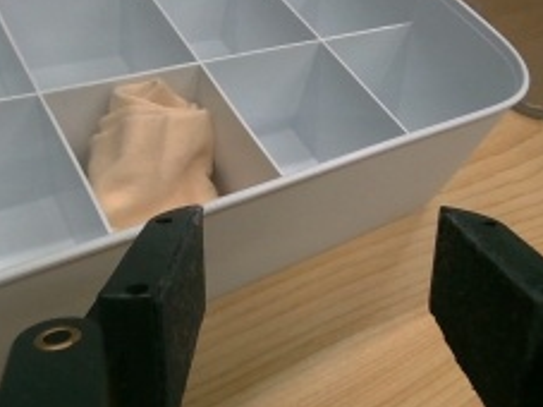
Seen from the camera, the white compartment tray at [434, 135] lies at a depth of 181 millimeters.
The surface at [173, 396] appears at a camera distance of 77 millimeters.
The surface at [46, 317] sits 134 millimeters from the camera.
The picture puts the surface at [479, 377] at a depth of 83 millimeters.
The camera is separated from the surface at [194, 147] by 200 millimeters.
